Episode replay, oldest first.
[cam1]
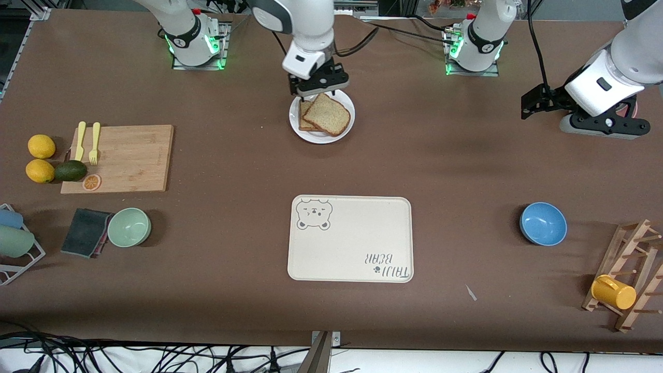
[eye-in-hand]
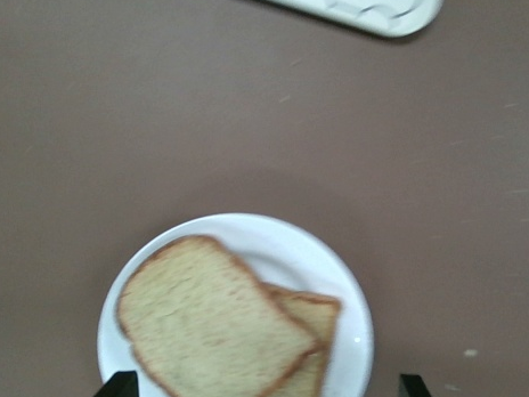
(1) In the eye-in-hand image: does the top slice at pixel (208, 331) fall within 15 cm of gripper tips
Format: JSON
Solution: {"estimate": false}
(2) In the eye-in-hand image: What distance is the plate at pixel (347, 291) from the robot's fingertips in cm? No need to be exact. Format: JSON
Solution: {"estimate_cm": 21}
